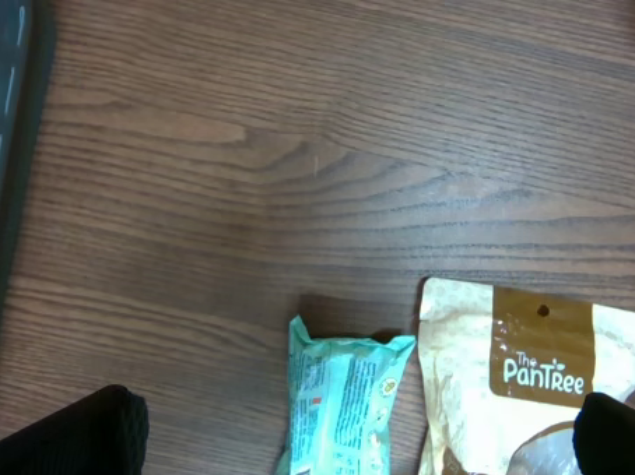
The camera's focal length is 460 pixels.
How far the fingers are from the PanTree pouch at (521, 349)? 20.7 centimetres
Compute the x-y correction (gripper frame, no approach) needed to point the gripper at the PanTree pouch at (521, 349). 10.0 centimetres to the right; 10.1 centimetres down
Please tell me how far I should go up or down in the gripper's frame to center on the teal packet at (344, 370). 10.8 centimetres down
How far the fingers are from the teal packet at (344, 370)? 17.6 centimetres
